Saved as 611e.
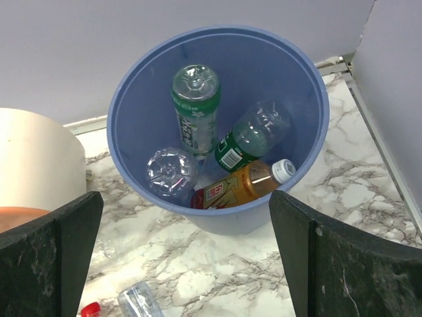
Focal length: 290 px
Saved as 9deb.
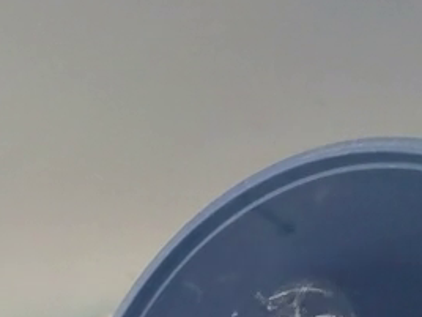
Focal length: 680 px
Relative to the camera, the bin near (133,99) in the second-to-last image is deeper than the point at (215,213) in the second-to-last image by 102 millimetres.
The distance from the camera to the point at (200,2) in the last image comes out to 377 millimetres.
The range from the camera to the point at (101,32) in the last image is 398 millimetres.
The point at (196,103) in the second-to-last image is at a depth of 342 millimetres.
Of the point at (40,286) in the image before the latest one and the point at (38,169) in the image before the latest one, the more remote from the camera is the point at (38,169) in the image before the latest one.
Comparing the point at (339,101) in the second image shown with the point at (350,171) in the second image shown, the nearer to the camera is the point at (350,171) in the second image shown.
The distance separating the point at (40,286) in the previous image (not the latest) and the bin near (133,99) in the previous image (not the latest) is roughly 306 millimetres.
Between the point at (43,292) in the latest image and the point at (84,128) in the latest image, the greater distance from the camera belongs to the point at (43,292) in the latest image.
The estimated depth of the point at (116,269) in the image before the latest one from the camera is 528 millimetres.
